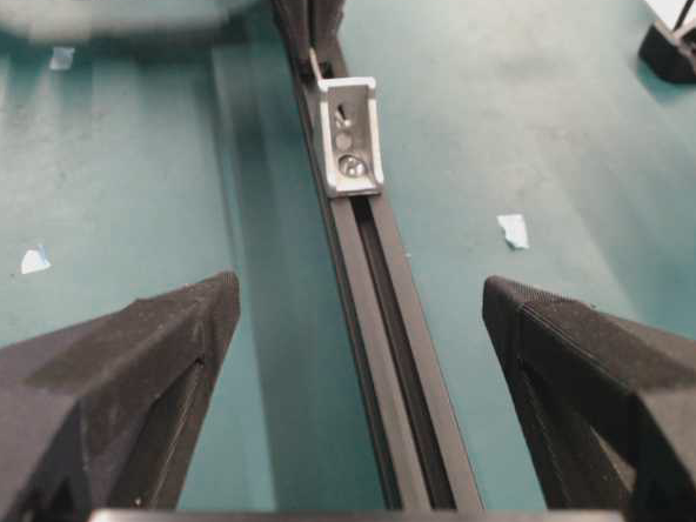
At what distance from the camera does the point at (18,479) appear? 8.4 cm
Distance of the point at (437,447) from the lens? 19.1 cm
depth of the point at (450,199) 30.3 cm
